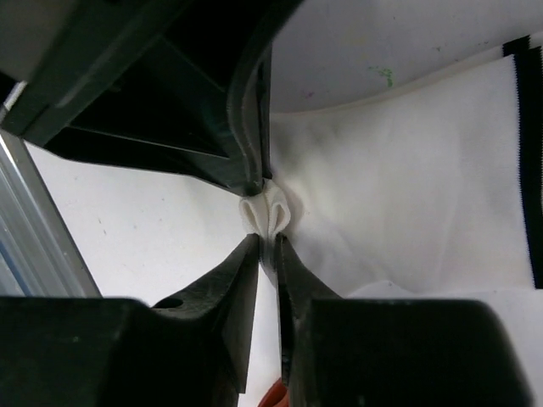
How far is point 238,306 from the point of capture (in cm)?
10.4

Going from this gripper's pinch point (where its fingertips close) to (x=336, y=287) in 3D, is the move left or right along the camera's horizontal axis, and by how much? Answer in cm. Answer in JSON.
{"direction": "right", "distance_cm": 3.3}

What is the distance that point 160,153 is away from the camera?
0.384 feet

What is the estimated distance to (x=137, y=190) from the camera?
0.185m

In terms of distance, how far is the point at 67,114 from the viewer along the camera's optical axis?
2.86 inches

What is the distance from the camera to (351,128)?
13.0 centimetres

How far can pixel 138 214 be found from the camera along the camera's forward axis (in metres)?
0.191

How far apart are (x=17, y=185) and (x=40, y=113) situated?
0.189 meters

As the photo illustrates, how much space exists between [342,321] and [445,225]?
0.370ft

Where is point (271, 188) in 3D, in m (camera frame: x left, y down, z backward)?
(0.003, -0.006, -0.144)

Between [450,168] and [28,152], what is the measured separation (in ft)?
0.786

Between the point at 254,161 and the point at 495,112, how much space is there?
0.272 ft

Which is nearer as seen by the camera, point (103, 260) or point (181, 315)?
point (181, 315)

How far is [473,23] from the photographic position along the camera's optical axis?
10.6 centimetres

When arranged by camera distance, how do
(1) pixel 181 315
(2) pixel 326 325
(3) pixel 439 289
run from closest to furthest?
(2) pixel 326 325 < (1) pixel 181 315 < (3) pixel 439 289

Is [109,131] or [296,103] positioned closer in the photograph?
[109,131]

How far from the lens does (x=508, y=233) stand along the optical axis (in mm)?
122

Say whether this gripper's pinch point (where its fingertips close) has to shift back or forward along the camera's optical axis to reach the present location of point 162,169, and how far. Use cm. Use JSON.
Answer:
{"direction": "back", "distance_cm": 3.1}

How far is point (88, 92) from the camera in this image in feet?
0.206

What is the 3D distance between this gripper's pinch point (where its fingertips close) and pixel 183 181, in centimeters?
5.6

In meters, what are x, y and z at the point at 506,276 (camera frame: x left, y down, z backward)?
(-0.088, 0.029, -0.128)

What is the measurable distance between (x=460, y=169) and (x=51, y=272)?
27.1cm

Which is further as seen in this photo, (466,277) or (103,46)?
(466,277)

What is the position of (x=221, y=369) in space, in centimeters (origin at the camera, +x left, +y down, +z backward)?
(1.3, 4.0, -7.8)

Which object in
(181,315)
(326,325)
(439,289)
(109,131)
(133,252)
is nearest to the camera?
(326,325)

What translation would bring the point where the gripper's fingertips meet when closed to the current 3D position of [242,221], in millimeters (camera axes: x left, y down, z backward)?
(11, -9, -4)

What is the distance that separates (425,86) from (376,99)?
0.017 m
